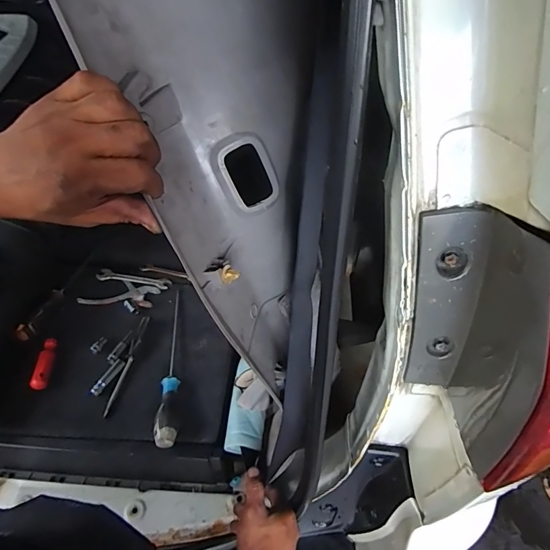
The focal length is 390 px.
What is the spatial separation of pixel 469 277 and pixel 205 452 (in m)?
0.48

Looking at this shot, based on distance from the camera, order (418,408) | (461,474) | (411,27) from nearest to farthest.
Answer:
(411,27) < (461,474) < (418,408)

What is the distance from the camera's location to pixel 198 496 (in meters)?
0.63

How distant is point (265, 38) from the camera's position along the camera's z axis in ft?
1.20

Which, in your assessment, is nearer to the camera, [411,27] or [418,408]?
[411,27]

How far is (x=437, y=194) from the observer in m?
0.27

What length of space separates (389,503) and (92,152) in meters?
0.50

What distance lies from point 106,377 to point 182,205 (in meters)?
0.41

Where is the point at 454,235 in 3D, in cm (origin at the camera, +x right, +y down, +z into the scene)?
(12.9, -2.8, 27.9)

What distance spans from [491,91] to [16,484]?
2.796 ft

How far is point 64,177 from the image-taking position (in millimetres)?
262

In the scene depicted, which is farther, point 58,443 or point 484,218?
point 58,443

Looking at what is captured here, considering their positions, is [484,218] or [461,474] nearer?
[484,218]

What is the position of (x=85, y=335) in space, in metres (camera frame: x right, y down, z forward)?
(-0.335, 0.108, 0.690)

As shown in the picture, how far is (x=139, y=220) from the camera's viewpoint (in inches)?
12.45

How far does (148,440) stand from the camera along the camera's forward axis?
586mm

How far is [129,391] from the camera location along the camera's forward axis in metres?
0.63

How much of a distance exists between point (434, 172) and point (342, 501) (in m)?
0.50

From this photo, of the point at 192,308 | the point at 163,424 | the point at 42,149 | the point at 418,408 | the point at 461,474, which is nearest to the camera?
the point at 42,149

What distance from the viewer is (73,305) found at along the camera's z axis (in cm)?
73.0

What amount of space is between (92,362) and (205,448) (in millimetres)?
241

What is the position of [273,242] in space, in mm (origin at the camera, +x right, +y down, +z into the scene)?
(-2, -35, 425)

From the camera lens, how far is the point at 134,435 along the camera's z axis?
59.2cm
